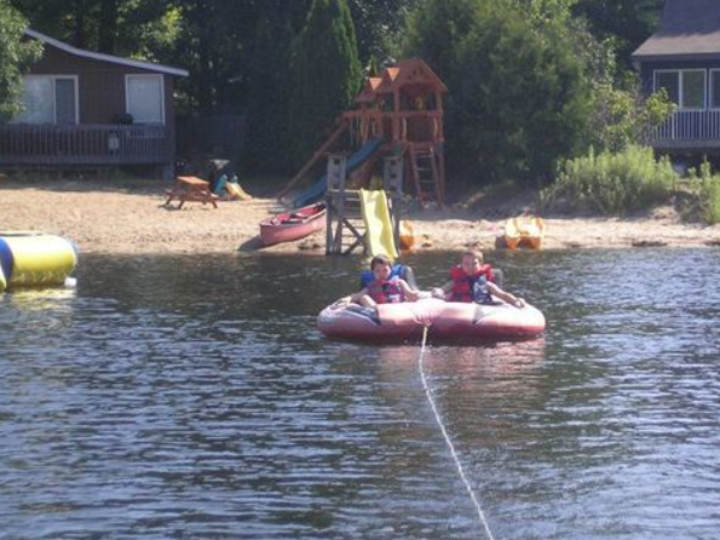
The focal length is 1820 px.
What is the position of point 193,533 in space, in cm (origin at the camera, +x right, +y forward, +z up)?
(-129, 1409, -203)

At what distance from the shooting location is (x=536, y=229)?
3783 centimetres

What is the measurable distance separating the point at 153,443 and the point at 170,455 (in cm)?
61

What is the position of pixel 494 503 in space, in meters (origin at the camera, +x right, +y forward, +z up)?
(1.11, 14.98, -1.92)

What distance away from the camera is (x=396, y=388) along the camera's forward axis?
67.6ft

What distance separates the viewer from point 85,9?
54.3 meters

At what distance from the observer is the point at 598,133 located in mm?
45169

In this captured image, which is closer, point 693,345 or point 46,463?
point 46,463

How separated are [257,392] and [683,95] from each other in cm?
3168

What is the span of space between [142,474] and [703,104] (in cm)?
3577

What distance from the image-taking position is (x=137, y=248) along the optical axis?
38.0 m

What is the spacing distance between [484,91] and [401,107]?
2.03 meters

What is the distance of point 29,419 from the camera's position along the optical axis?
18.8 m

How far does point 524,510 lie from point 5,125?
3458 cm

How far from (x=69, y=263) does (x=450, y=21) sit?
55.6ft

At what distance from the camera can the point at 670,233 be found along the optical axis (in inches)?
1550

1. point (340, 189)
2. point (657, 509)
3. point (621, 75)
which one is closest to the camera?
point (657, 509)

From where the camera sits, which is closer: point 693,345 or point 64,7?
point 693,345

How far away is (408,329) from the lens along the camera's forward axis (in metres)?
23.8

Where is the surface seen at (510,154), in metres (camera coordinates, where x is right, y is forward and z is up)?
(3.55, 42.88, 2.73)

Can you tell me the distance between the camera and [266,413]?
1904 cm

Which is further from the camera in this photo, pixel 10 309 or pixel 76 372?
pixel 10 309

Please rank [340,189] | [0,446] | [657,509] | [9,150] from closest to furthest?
[657,509]
[0,446]
[340,189]
[9,150]
